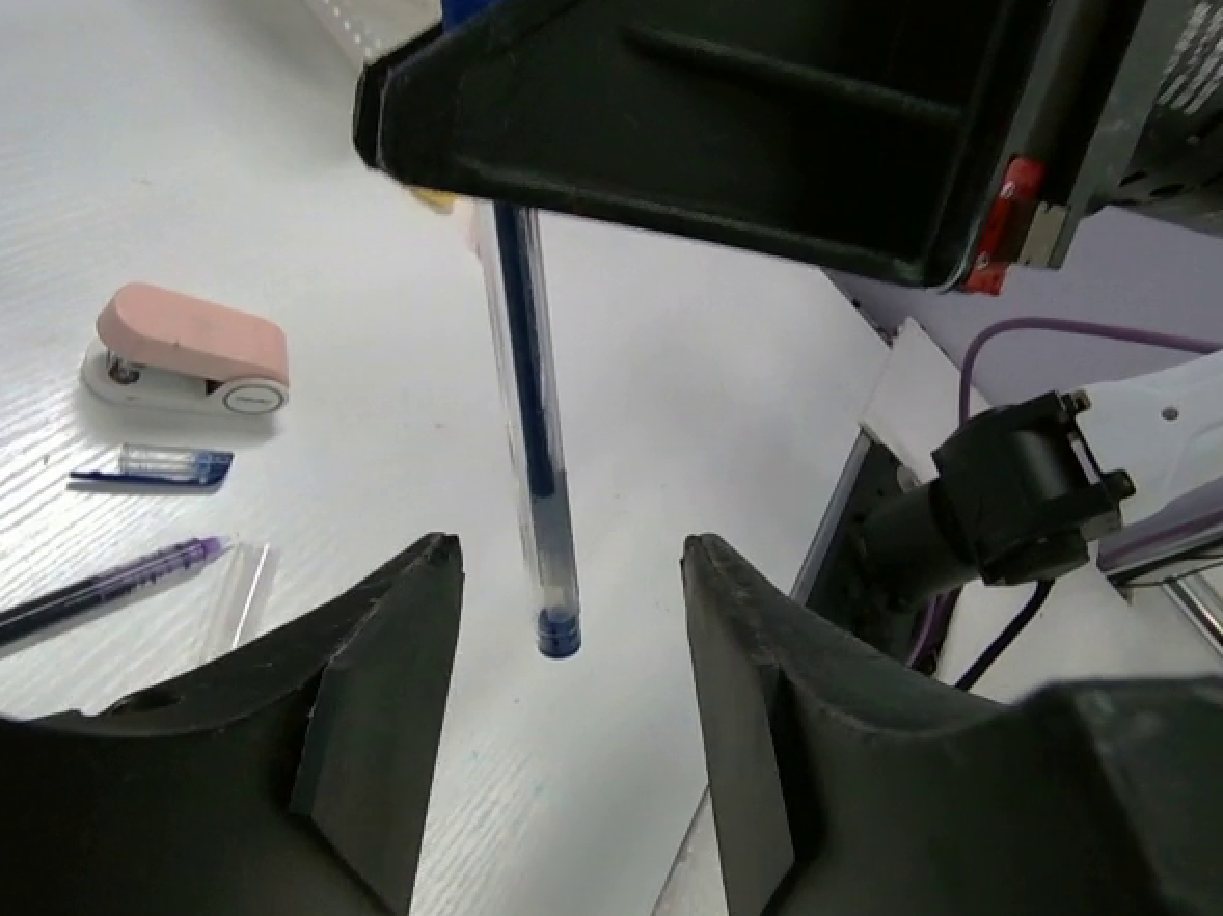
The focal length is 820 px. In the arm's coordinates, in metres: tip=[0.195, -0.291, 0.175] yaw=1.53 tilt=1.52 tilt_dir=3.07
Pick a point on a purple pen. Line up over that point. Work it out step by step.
Purple pen: at (40, 613)
Where the gripper would land: (295, 758)
Error right in the picture ≈ -0.082 m
Error up in the picture ≈ 0.027 m
Picture right, in the arm's axes = (cos(yaw), sin(yaw)) = (cos(1.53), sin(1.53)) = (0.041, 0.999)
Picture up, in the arm's axes = (-sin(yaw), cos(yaw)) = (-0.999, 0.041)
Move = error right × picture right + error up × picture up = -0.082 × (0.041, 0.999) + 0.027 × (-0.999, 0.041) = (-0.030, -0.081) m
New position = tip + move = (0.195, -0.291) + (-0.030, -0.081) = (0.165, -0.372) m
Distance to move = √((-0.030)² + (-0.081)²) = 0.086 m
Lined up already (within 0.02 m)? 0.086 ≥ 0.02, so no
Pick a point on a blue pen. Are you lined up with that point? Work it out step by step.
Blue pen: at (534, 437)
Where the gripper would land: (295, 758)
Error right in the picture ≈ -0.019 m (as if seen from straight overhead; perspective puts the point's pixel right of the landing spot)
Error up in the picture ≈ 0.004 m
Picture right, in the arm's axes = (cos(yaw), sin(yaw)) = (cos(1.53), sin(1.53)) = (0.041, 0.999)
Picture up, in the arm's axes = (-sin(yaw), cos(yaw)) = (-0.999, 0.041)
Move = error right × picture right + error up × picture up = -0.019 × (0.041, 0.999) + 0.004 × (-0.999, 0.041) = (-0.005, -0.019) m
New position = tip + move = (0.195, -0.291) + (-0.005, -0.019) = (0.190, -0.310) m
Distance to move = √((-0.005)² + (-0.019)²) = 0.01965 m
Lined up (within 0.02 m)? 0.01965 < 0.02, so yes
